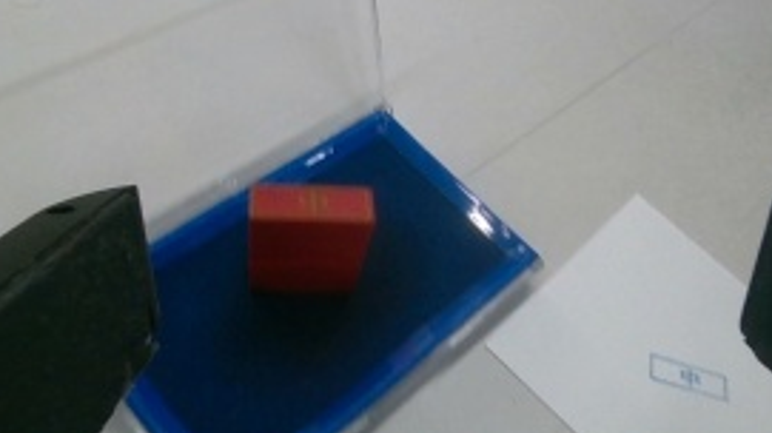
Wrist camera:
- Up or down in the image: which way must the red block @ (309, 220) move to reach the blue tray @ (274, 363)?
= down
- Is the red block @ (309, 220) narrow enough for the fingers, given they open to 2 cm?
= nope
